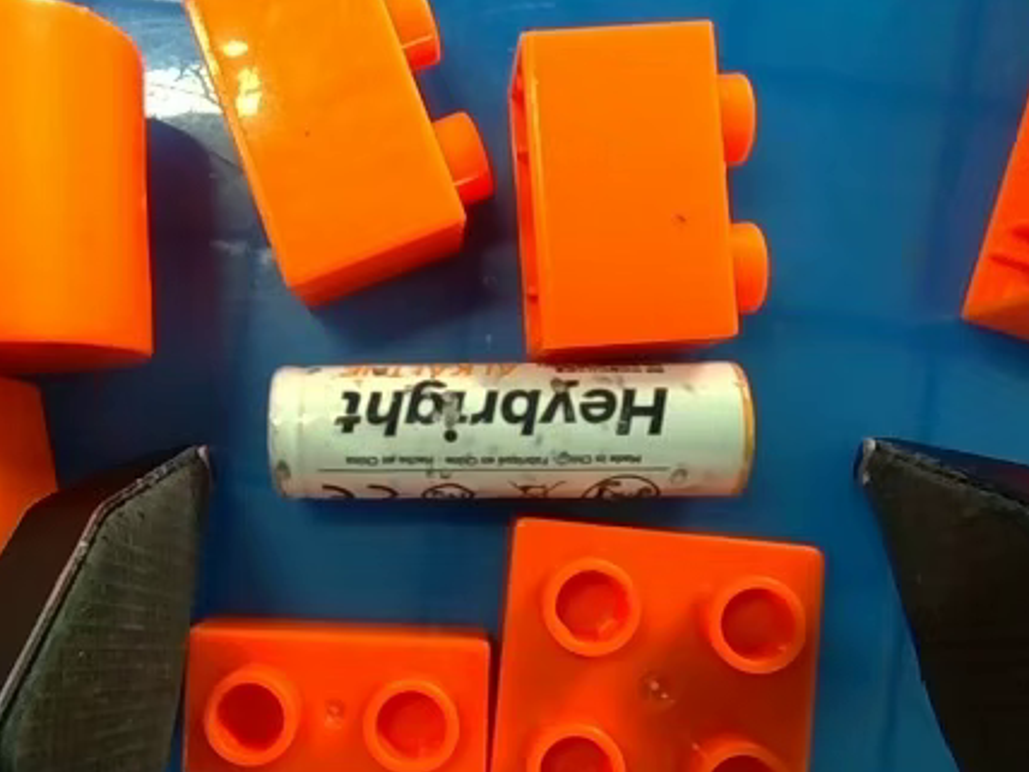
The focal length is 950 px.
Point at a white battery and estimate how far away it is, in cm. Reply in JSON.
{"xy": [508, 434], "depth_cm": 9.6}
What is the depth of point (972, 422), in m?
0.109
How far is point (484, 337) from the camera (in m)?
0.109
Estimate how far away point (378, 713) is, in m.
0.096
